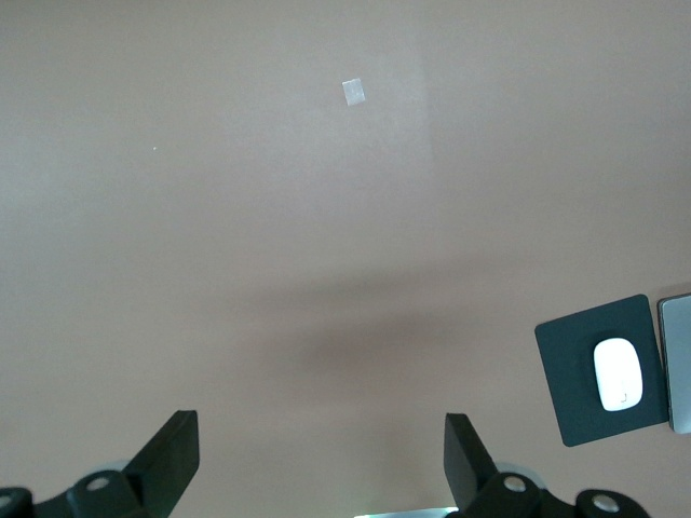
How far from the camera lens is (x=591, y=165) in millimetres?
549

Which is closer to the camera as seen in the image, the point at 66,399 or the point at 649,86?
the point at 649,86

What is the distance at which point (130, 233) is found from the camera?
591mm

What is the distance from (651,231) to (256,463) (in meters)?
0.670

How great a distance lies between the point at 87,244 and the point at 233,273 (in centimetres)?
21.5

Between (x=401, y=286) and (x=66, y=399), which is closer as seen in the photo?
(x=401, y=286)

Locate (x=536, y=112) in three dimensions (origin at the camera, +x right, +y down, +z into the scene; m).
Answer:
(0.242, -0.196, 0.538)

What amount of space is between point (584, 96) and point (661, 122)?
105 millimetres

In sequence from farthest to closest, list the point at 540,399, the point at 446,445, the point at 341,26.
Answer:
1. the point at 540,399
2. the point at 341,26
3. the point at 446,445

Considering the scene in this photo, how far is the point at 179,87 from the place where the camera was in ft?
1.798

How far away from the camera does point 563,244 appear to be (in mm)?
571

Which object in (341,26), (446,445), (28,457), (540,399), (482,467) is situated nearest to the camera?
(482,467)

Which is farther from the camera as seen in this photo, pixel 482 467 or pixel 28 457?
pixel 28 457

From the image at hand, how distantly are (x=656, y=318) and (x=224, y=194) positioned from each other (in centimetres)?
63.1

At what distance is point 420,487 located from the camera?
2.152ft

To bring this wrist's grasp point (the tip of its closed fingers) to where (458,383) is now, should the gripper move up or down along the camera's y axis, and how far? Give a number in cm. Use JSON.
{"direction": "down", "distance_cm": 11.5}

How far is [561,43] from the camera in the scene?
0.520 m

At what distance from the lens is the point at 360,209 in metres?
0.573

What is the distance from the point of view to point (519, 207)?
563mm

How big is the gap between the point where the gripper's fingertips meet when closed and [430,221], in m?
0.441

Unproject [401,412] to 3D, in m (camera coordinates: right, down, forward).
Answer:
(0.079, 0.225, 0.631)

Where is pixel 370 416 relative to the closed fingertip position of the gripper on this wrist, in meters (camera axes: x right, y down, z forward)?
(0.044, 0.169, 0.469)

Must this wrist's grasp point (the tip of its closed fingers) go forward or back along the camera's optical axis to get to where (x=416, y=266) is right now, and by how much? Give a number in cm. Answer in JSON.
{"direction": "forward", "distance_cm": 42.0}

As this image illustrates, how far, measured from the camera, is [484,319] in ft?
1.956

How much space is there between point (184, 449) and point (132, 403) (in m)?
0.599

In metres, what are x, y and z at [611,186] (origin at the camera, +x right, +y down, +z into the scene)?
(0.350, -0.103, 0.553)

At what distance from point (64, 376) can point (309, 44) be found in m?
0.606
